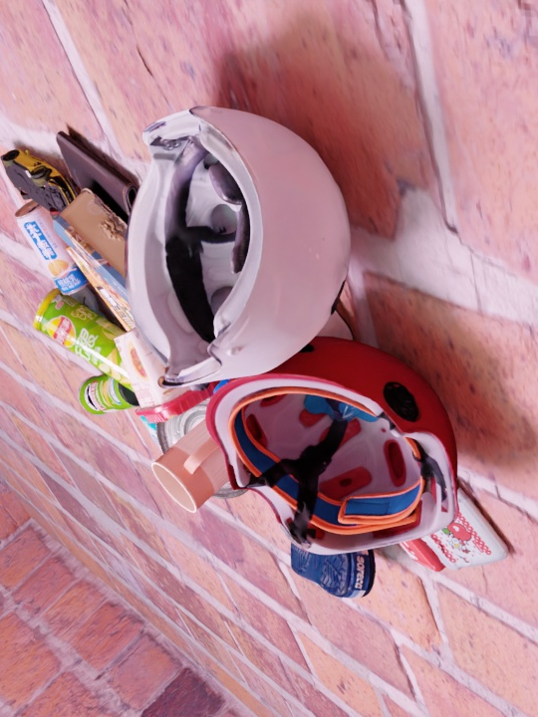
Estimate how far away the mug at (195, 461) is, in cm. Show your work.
Opposite edges: (166, 492), (220, 448)
True span across the view: about 8.8 cm
Span in the image = sqrt((220 - 166)^2 + (492 - 448)^2) = 70 px
Focal length: about 910 px
Distance from the camera = focal length * true span / span in the image = 910 * 8.8 / 70 = 114.4 cm
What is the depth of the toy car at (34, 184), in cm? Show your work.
Opposite edges: (0, 157), (72, 200)
True span across the view: about 10.9 cm
Span in the image = sqrt((72 - 0)^2 + (200 - 157)^2) = 84 px
Distance from the camera = focal length * true span / span in the image = 910 * 10.9 / 84 = 118.1 cm
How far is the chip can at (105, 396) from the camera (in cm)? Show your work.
Opposite edges: (78, 398), (136, 398)
True span across the view: about 9.6 cm
Span in the image = 136 - 78 = 58 px
Distance from the camera = focal length * true span / span in the image = 910 * 9.6 / 58 = 150.6 cm
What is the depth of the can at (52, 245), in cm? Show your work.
Opposite edges: (24, 203), (79, 292)
True span across the view: about 14.7 cm
Span in the image = sqrt((79 - 24)^2 + (292 - 203)^2) = 105 px
Distance from the camera = focal length * true span / span in the image = 910 * 14.7 / 105 = 127.4 cm
